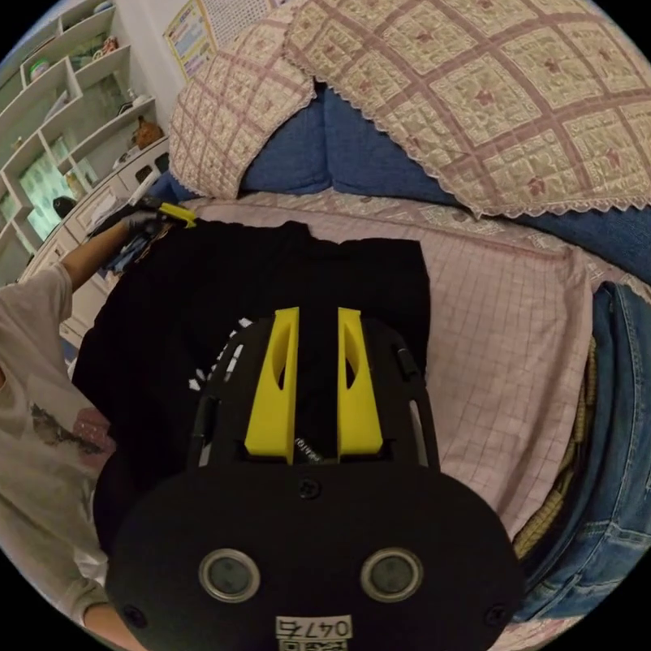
Which is farther out, the spot at (x=476, y=417) or the spot at (x=269, y=112)?
A. the spot at (x=476, y=417) B. the spot at (x=269, y=112)
B.
What's the as-the-crow-flies distance from the spot at (x=269, y=112) to the spot at (x=481, y=412)?
A. 396.1 cm B. 861.7 cm C. 182.0 cm D. 83.7 cm
D.
Seen from the camera, which is farther off, the spot at (x=261, y=243) or the spot at (x=503, y=194)?
A. the spot at (x=503, y=194) B. the spot at (x=261, y=243)
B.
Which is further into the scene, the spot at (x=481, y=412) or the spot at (x=245, y=193)?
A. the spot at (x=481, y=412) B. the spot at (x=245, y=193)
B.
What is the distance between the camera and the spot at (x=187, y=339)?
A. 39.7 cm B. 22.5 cm C. 70.0 cm
A.
